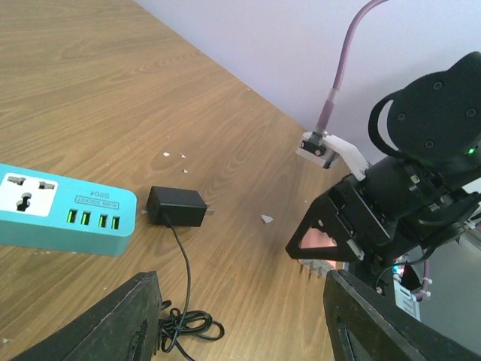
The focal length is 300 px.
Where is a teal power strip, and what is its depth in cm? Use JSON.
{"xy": [49, 210], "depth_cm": 21.2}
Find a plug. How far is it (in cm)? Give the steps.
Pixel: (183, 206)
Edge pixels: (177, 225), (181, 189)
Apparent span = √((181 − 177)² + (225 − 189)²) = 36 px
Physical span ≈ 3.6 cm
Distance = focal length × physical span / apparent span = 300 × 3.6 / 36 = 30.0 cm
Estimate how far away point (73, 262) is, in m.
0.23
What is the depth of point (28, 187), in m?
0.21
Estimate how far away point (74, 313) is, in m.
0.20
